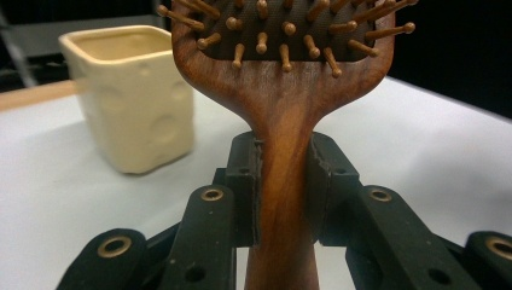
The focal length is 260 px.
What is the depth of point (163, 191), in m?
0.24
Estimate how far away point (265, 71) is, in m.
0.09
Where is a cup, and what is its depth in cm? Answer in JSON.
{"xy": [129, 96], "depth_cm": 19.5}
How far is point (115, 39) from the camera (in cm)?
23.9
